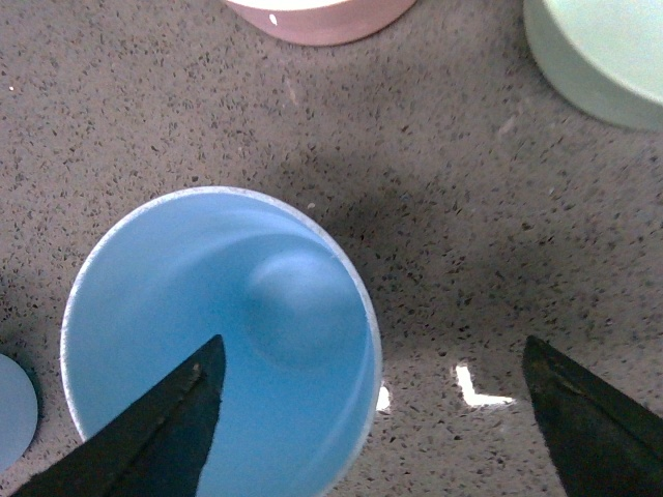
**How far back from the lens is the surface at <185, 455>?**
About 79 millimetres

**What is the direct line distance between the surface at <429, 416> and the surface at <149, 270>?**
About 113 millimetres

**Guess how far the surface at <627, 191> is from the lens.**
About 145 millimetres

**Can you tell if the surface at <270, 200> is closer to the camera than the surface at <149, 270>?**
Yes

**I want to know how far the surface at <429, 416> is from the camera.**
About 156 millimetres

